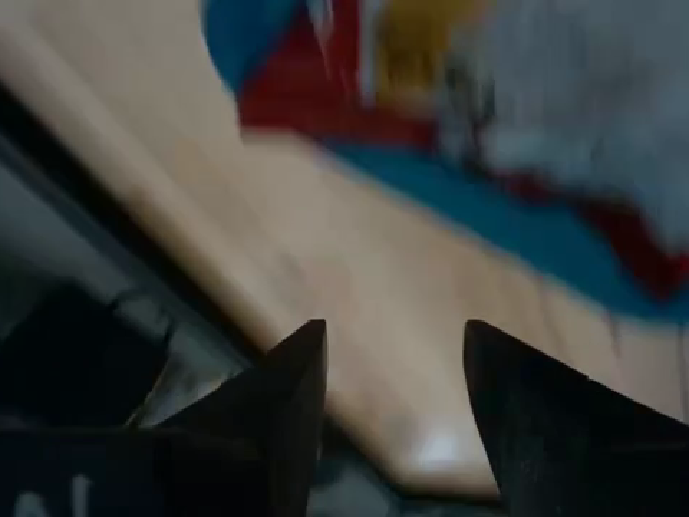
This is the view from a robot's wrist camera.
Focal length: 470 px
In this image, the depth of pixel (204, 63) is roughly sixteen centimetres.
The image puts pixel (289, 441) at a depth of seven centimetres.
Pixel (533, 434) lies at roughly seven centimetres from the camera.
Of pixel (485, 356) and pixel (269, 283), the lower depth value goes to pixel (485, 356).
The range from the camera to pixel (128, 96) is nineteen centimetres.
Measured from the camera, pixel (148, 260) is twenty-five centimetres away.
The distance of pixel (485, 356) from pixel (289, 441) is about four centimetres.
